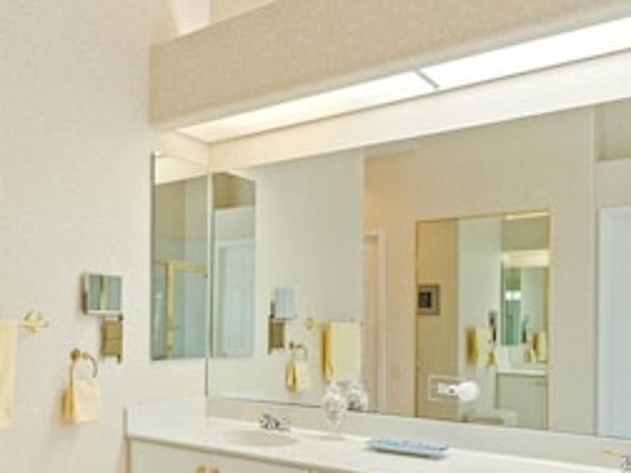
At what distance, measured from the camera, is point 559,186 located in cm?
265

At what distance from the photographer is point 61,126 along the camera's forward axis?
2510mm

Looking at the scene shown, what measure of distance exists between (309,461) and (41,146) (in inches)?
60.6

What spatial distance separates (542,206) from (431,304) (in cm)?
51

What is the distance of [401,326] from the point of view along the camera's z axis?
9.33 ft

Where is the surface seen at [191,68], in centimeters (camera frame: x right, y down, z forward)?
(-56, -72, 293)

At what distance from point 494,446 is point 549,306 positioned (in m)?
0.54

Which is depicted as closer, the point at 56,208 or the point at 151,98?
the point at 56,208

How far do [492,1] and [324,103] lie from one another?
786mm

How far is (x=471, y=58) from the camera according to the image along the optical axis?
2575 mm

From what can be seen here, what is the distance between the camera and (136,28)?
118 inches

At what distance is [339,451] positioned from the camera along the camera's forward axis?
2481 mm

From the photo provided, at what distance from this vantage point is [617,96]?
103 inches

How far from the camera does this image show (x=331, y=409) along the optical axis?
2821 mm

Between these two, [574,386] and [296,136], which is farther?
[296,136]

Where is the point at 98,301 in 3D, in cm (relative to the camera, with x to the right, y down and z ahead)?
(-88, 26, 255)

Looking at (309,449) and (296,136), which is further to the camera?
(296,136)

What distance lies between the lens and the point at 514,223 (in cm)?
269

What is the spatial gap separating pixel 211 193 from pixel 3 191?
4.04 feet

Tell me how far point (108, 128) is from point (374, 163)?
1.12 meters

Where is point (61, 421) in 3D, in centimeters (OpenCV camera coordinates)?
(-99, 73, 238)
